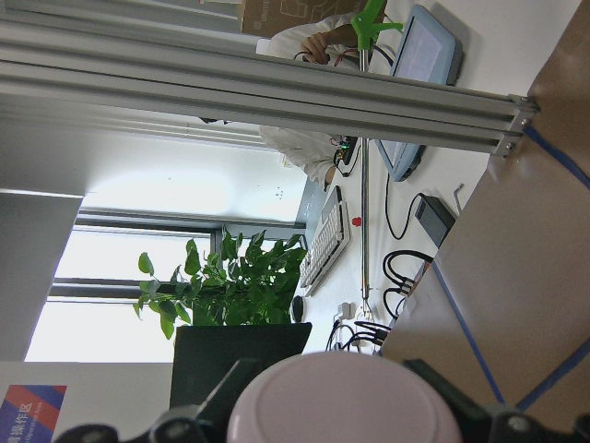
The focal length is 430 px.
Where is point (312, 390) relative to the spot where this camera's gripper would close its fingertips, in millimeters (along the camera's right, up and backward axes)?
(-7, 9, 37)

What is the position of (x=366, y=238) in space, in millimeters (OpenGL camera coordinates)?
(160, -40, -992)

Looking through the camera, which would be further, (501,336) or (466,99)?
(501,336)

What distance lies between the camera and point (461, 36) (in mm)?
846

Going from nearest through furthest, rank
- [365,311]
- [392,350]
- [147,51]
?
[147,51], [392,350], [365,311]

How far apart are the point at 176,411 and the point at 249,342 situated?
3.162 ft

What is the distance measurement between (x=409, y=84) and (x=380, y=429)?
1.317 feet

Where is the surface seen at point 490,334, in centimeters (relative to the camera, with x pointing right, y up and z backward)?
(23.0, -13.4, -50.8)

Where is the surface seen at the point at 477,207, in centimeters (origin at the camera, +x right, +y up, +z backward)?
(24.1, 1.9, -57.1)

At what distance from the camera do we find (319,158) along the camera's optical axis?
1.627 metres

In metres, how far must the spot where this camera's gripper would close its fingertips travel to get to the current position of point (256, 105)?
0.308

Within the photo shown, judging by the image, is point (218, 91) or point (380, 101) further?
point (380, 101)

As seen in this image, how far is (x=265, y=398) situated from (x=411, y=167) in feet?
2.656

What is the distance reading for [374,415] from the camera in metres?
0.116

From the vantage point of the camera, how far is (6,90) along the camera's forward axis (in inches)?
15.07

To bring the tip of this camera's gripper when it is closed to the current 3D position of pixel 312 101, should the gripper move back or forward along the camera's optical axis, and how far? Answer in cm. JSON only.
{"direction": "forward", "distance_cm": 26.4}

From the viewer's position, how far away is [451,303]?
0.592 m

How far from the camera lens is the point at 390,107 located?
452mm

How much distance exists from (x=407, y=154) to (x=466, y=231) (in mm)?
332

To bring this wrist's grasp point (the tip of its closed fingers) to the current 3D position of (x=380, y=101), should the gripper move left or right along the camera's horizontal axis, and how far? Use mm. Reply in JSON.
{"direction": "right", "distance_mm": 75}

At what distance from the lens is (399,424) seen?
0.114 metres

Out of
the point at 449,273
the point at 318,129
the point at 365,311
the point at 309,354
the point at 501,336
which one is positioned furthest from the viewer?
the point at 365,311

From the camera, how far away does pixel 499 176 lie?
1.779ft

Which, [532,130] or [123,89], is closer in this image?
[123,89]

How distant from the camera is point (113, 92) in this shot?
1.285 ft

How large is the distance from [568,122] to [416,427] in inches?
17.92
